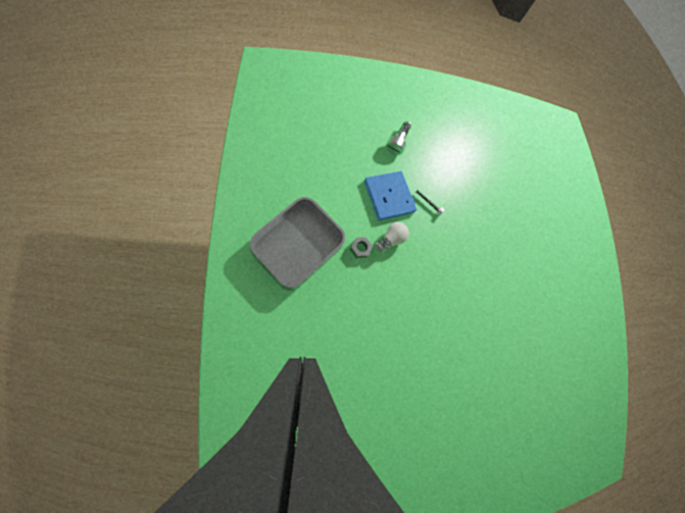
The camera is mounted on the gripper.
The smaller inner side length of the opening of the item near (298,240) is 8.0 cm.
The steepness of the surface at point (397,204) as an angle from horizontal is 0 degrees.
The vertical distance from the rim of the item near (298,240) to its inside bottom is 2.4 cm.
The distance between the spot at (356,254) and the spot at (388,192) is 10.8 cm.
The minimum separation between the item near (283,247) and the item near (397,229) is 4.3 cm.
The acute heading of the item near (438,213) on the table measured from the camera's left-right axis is 40 degrees.
